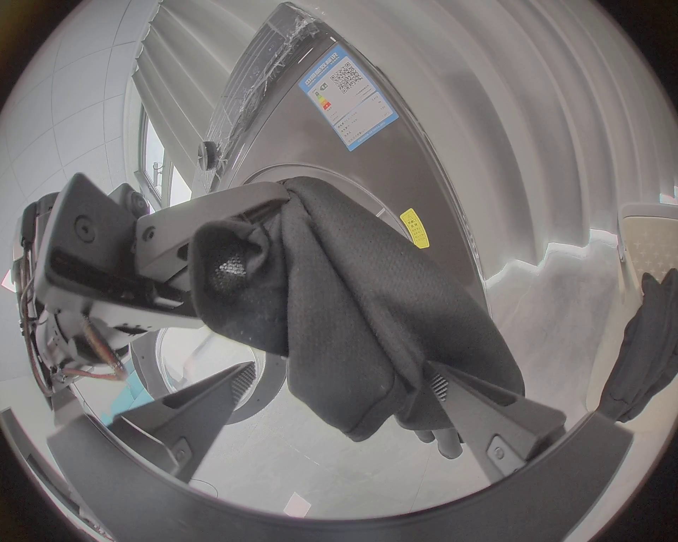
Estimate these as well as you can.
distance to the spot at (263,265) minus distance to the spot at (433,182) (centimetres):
-11.2
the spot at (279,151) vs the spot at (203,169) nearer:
spot at (279,151)
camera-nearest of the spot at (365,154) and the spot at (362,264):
spot at (362,264)
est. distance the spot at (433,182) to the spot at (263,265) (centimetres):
19.5
